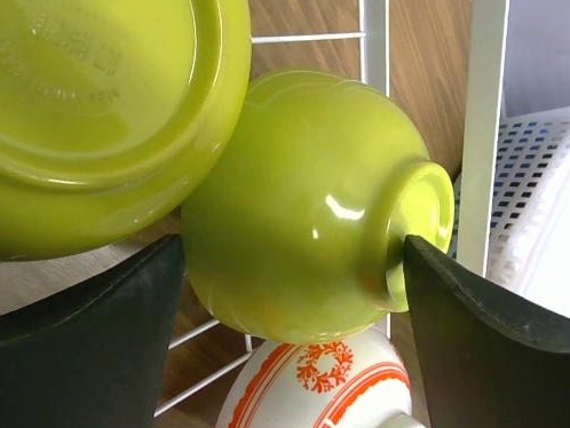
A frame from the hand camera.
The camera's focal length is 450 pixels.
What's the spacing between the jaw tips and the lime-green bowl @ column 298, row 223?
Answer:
Approximately 0.026 m.
